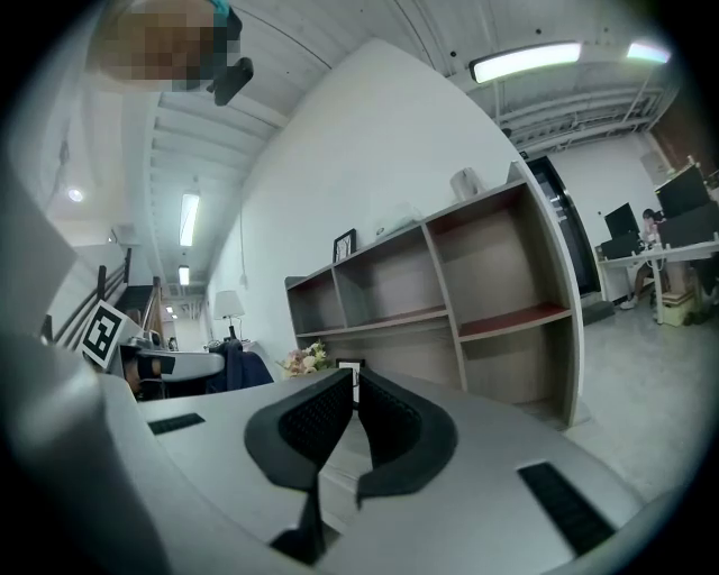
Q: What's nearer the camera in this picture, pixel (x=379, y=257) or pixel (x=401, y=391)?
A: Pixel (x=401, y=391)
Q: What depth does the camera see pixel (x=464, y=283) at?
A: 43.4 centimetres
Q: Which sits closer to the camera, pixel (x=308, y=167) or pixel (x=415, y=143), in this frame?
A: Pixel (x=415, y=143)
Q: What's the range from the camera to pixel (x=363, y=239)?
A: 63.6 centimetres
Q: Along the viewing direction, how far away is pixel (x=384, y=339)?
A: 58.8 centimetres
